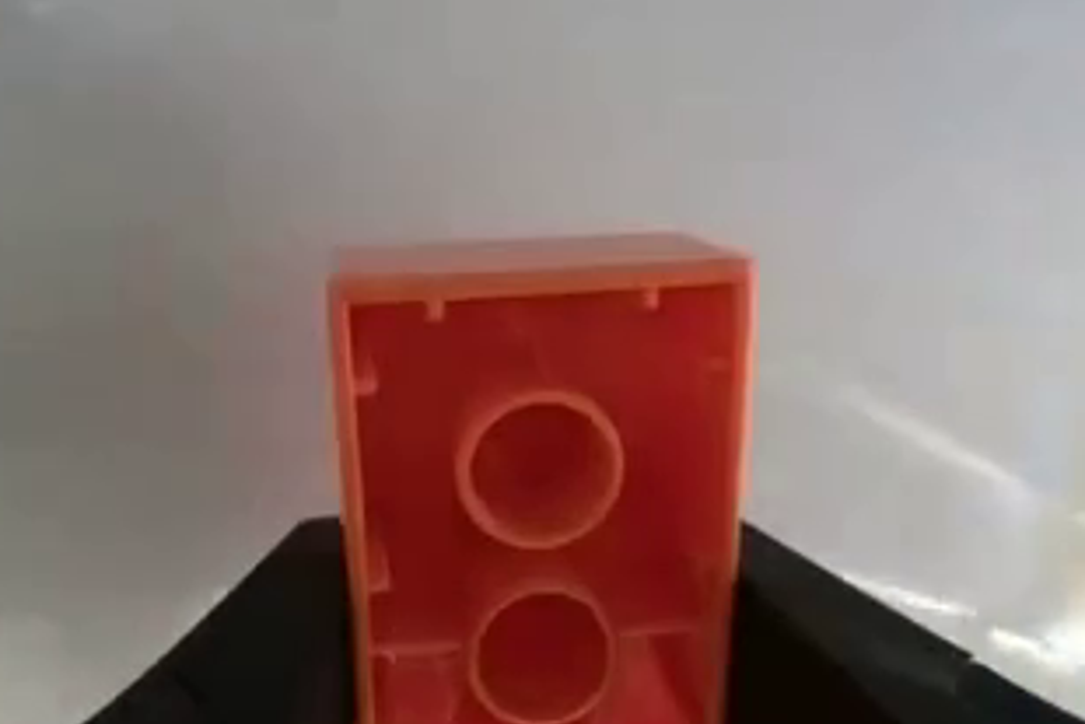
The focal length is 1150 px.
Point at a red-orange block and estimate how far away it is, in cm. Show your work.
Pixel: (540, 358)
Opposite edges: (357, 626), (730, 603)
Size in pixels = √((730 - 357)² + (626 - 603)²) = 374 px
True size ≈ 2.9 cm
Depth = focal length · true size / size in pixels = 1150 · 2.9 / 374 = 8.9 cm
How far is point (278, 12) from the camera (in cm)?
11.7
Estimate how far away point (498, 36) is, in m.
0.124
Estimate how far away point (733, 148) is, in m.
0.133
